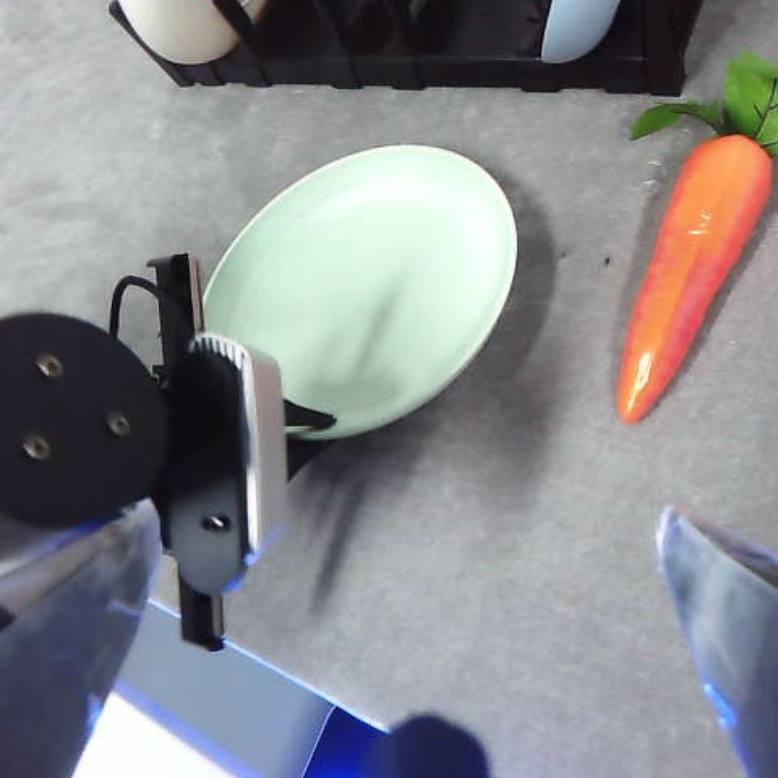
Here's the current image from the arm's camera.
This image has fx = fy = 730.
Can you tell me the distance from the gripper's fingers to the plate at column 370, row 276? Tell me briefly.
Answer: approx 32.1cm
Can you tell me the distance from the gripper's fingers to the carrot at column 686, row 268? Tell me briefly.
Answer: approx 24.8cm
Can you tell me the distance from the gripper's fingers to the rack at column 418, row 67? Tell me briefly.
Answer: approx 40.3cm
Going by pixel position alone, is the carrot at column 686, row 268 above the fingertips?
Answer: yes
